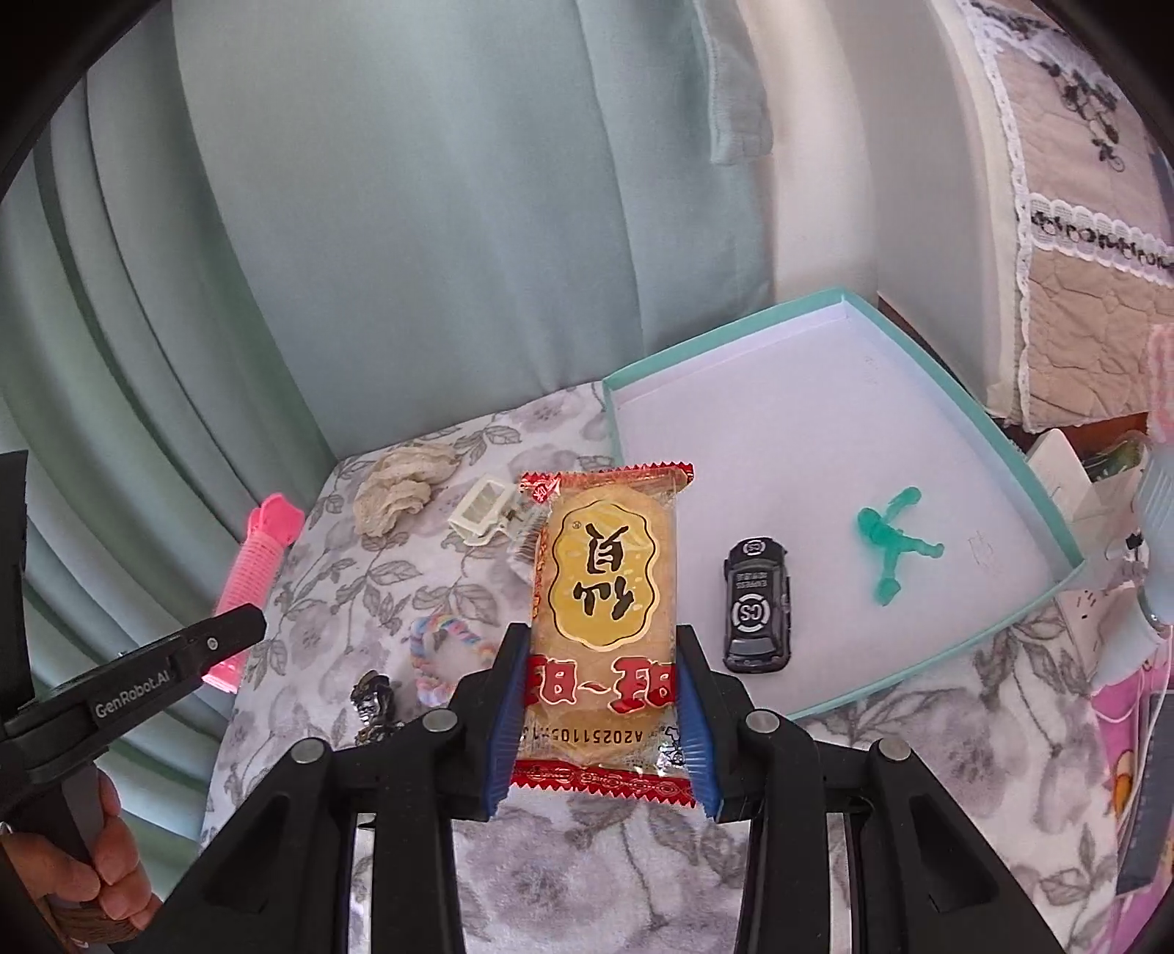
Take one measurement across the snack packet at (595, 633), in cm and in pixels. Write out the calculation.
Physical span ≈ 3.6 cm
Edges: (532, 633), (675, 634)
Apparent span = √((675 - 532)² + (634 - 633)²) = 143 px
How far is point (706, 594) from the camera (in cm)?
24.2
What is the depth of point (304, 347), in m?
0.38
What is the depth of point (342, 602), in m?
0.35
